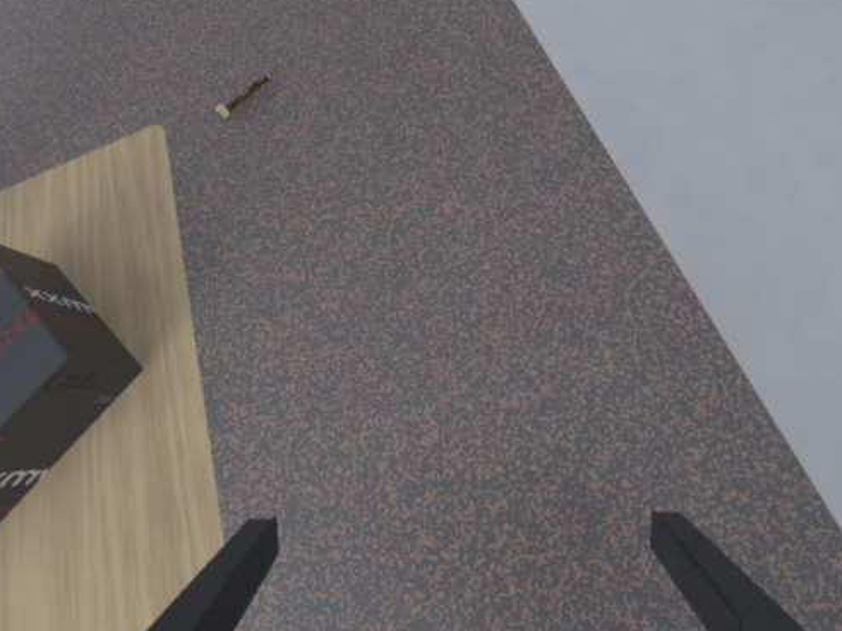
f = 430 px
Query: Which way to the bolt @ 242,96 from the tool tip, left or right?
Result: left
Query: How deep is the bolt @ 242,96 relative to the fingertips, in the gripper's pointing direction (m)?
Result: 0.149 metres
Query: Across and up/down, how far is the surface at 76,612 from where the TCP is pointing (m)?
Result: 0.161 metres left, then 0.073 metres down
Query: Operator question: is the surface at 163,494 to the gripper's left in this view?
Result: yes
